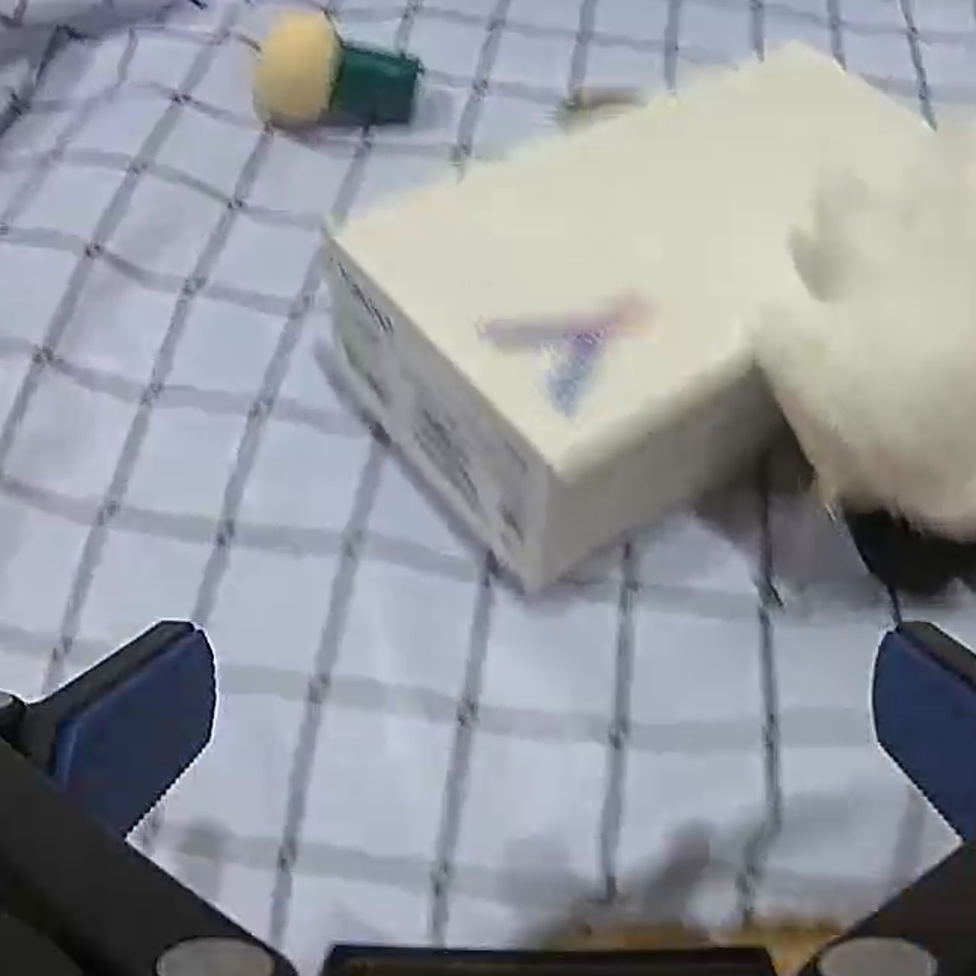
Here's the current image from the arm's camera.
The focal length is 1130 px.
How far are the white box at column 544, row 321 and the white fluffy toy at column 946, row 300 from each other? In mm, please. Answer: 89
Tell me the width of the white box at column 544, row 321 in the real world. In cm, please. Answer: 9.8
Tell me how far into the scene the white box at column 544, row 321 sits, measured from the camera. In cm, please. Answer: 24.9
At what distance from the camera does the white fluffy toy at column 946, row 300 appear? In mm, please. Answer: 236
